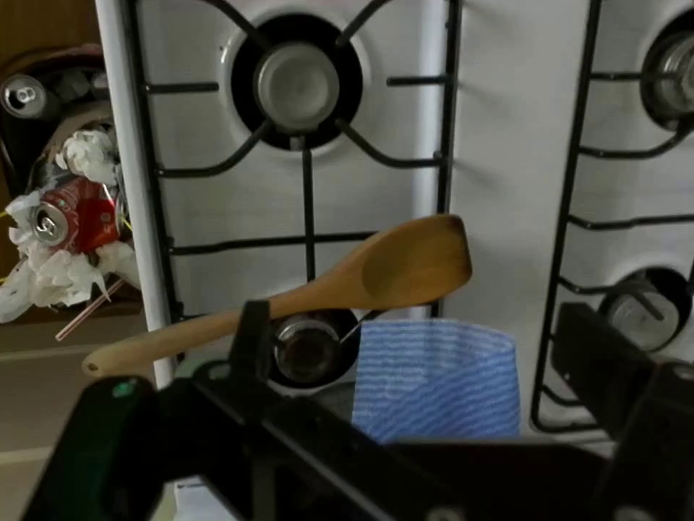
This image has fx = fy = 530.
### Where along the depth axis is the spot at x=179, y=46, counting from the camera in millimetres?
Approximately 379 millimetres.

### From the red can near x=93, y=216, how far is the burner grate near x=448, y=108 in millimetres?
Around 475 millimetres.

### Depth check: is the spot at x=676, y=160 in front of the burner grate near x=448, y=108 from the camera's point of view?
no

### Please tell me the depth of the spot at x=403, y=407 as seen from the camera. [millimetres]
It's roughly 343 millimetres from the lens.

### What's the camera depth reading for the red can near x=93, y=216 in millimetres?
It's about 658 millimetres away.

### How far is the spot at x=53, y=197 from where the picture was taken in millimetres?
Looks like 614 millimetres.

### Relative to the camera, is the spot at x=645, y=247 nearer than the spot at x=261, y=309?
no

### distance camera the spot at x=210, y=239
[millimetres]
It's roughly 436 millimetres from the lens.

